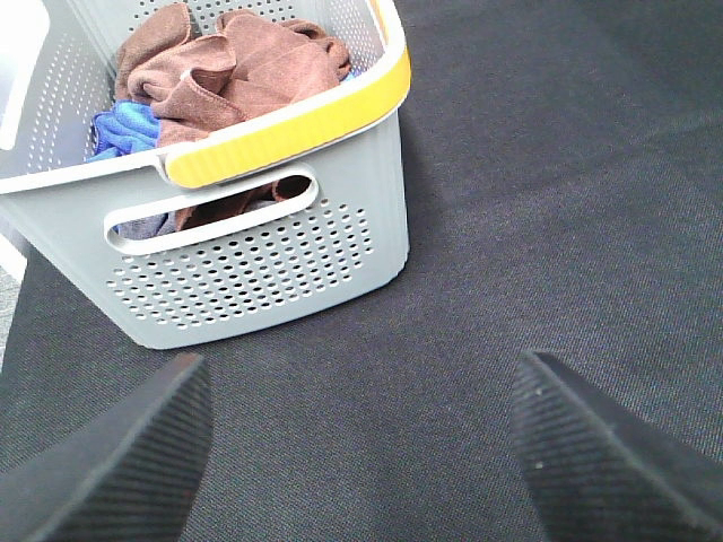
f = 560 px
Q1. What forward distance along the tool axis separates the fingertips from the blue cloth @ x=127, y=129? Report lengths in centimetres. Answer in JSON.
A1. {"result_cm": 38.7}

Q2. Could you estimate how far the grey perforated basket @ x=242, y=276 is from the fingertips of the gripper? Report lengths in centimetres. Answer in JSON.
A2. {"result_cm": 26.4}

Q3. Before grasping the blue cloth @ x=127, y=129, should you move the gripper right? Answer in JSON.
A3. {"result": false}

